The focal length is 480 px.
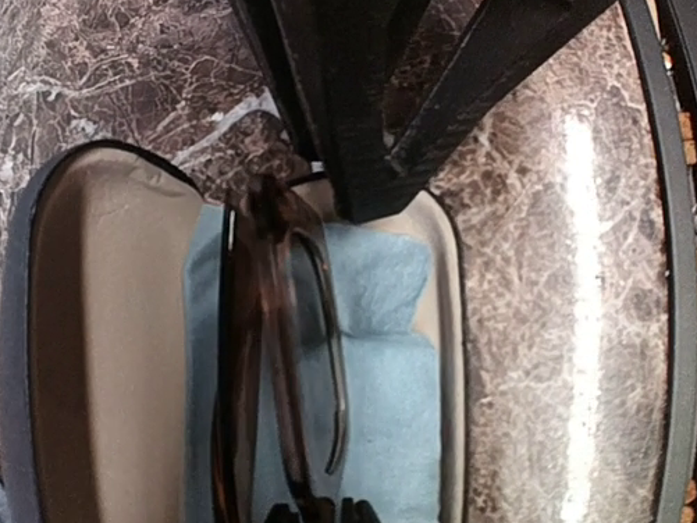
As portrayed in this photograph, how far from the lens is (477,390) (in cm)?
12.0

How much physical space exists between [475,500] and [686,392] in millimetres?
67

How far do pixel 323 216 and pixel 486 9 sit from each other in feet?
0.225

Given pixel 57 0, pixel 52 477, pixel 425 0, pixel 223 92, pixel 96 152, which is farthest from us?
pixel 57 0

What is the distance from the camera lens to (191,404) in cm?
10.9

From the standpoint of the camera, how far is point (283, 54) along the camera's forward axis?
9.5 cm

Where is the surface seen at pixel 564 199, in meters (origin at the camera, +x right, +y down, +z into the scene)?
(0.059, -0.017, 0.121)

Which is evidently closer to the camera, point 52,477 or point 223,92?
point 52,477

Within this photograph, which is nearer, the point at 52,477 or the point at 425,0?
the point at 52,477

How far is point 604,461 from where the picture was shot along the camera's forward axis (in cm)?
11.0

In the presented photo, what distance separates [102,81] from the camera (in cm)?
16.3

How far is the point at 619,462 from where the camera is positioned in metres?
0.109

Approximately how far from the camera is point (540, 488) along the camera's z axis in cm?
11.3

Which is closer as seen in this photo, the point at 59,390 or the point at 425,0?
the point at 59,390

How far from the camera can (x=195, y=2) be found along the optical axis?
15.8 cm

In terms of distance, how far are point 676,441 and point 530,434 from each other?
45mm

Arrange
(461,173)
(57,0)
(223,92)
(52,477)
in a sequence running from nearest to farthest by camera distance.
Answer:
(52,477), (461,173), (223,92), (57,0)

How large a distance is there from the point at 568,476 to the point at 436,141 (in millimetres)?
94

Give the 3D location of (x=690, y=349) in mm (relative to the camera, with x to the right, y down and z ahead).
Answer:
(96, 24, 108)

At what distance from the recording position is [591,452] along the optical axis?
11.1 centimetres

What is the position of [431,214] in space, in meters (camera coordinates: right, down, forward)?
(0.022, -0.012, 0.124)

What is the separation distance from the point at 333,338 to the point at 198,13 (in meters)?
0.130

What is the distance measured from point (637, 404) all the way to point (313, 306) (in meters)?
0.092
